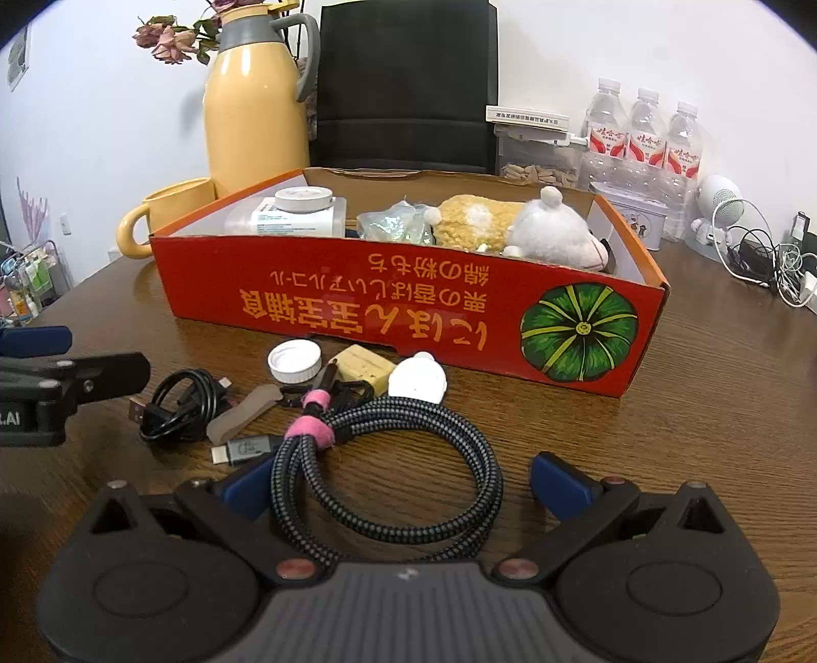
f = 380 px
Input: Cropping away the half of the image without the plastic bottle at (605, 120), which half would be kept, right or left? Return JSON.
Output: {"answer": "right"}
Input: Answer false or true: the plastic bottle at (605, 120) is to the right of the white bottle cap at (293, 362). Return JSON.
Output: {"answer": "true"}
